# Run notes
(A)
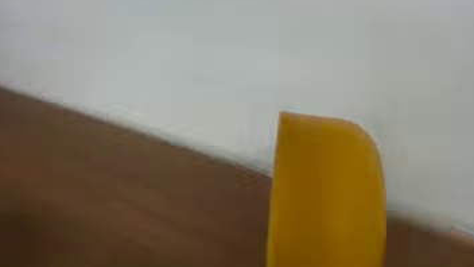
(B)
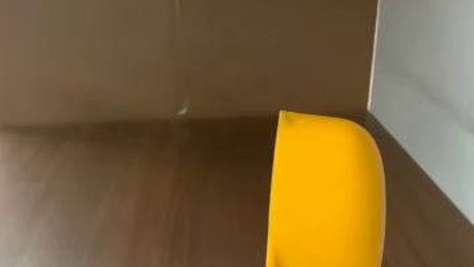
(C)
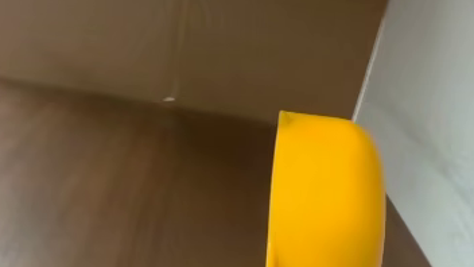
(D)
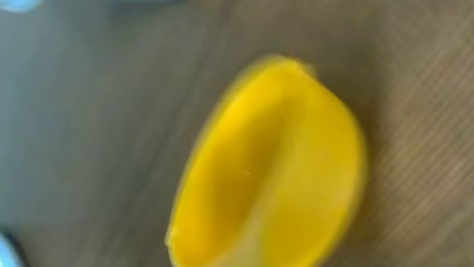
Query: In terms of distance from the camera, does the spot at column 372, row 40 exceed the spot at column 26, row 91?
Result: no
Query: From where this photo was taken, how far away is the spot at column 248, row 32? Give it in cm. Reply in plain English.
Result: About 17.1 cm from the camera.
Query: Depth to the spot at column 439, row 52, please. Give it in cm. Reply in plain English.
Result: Looks like 11.8 cm.
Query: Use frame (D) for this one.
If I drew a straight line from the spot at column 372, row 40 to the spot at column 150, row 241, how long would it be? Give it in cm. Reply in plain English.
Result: approx 14.1 cm
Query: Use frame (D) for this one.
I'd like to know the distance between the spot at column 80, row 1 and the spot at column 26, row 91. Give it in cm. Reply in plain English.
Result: 9.4 cm or so.
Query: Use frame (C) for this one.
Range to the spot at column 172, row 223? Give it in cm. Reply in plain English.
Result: Close to 59.1 cm.
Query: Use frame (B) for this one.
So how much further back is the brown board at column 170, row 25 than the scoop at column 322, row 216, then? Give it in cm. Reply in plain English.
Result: My estimate is 80.1 cm.
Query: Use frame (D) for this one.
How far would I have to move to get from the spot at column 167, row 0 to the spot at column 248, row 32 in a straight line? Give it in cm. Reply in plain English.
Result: About 5.6 cm apart.
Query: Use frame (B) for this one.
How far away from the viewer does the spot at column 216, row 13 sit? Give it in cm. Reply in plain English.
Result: The spot at column 216, row 13 sits about 90.4 cm away.
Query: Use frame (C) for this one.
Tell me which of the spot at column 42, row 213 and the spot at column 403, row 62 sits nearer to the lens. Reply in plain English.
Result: It's the spot at column 42, row 213.
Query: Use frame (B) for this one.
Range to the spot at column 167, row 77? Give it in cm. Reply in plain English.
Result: It's about 94.5 cm away.
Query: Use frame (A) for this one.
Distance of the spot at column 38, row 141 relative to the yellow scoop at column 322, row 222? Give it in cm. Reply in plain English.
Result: Best guess: 58.7 cm.
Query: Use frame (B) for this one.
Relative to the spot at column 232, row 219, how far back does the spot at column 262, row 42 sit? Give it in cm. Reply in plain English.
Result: The gap is 31.1 cm.
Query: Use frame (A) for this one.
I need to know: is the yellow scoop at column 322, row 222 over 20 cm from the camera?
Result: no
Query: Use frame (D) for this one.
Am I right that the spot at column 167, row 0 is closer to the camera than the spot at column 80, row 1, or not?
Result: yes
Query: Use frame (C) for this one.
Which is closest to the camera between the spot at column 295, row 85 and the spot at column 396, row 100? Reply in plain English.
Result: The spot at column 396, row 100 is the nearer one.
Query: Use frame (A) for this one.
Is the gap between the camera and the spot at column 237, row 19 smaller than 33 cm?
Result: no
